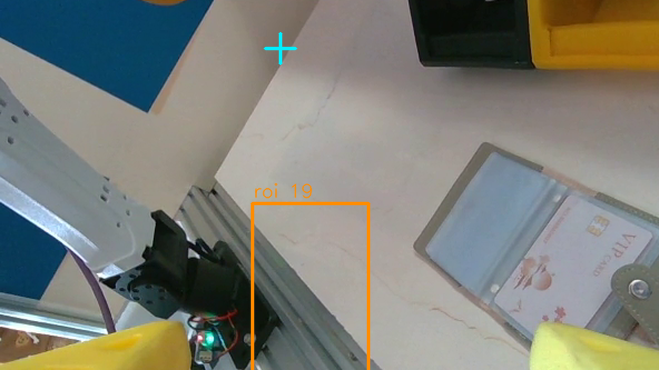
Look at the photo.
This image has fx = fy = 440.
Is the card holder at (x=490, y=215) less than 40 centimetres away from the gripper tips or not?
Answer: Yes.
